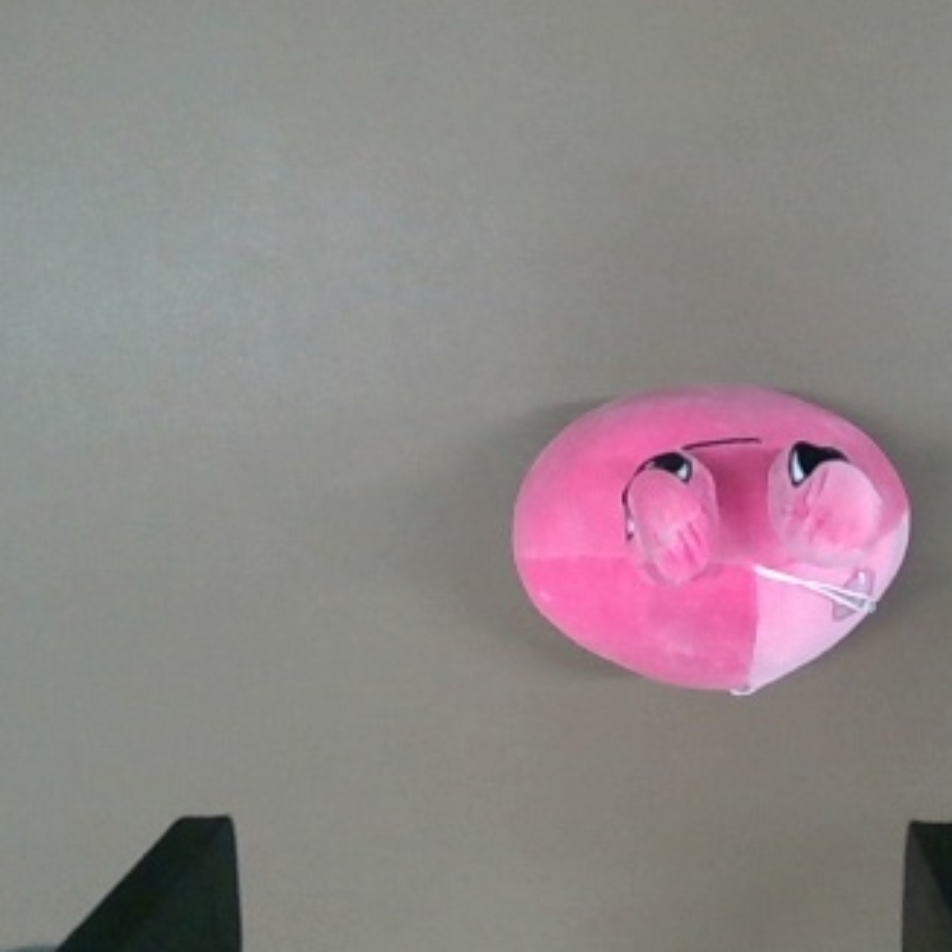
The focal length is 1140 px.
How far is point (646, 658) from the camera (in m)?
0.519
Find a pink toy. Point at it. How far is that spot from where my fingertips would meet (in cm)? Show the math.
Where the fingertips would meet: at (571, 890), depth ≈ 16.4 cm
Pink toy: at (708, 535), depth ≈ 46.7 cm
Forward = object depth - fingertip depth = 46.7 - 16.4 = 30.3 cm
Right of the fingertips ≈ 3.7 cm
Down from the fingertips ≈ -3.2 cm
Straight-line distance = sqrt(forward^2 + right^2 + down^2) = sqrt(30.3^2 + 3.7^2 + (-3.2)^2) = 30.7 cm
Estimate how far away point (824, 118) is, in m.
0.608
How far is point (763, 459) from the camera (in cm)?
48.3
